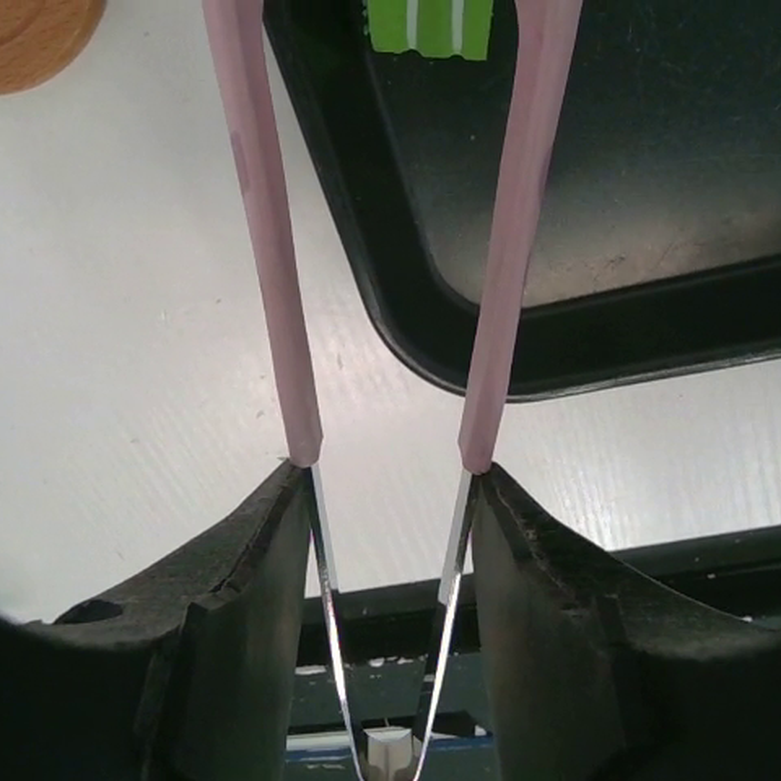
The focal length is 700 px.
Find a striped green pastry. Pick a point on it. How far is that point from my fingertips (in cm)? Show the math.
Where the fingertips would meet: pixel (392, 470), depth ≈ 14.9 cm
Striped green pastry: pixel (453, 31), depth ≈ 16.4 cm
Forward = object depth - fingertip depth = 16.4 - 14.9 = 1.5 cm
Right of the fingertips ≈ 1.4 cm
Down from the fingertips ≈ -10.1 cm
Distance = √(forward² + right² + down²) = √(1.5² + 1.4² + (-10.1)²) = 10.3 cm
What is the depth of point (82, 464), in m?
0.266
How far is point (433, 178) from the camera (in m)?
0.190
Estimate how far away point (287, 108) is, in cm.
18.4
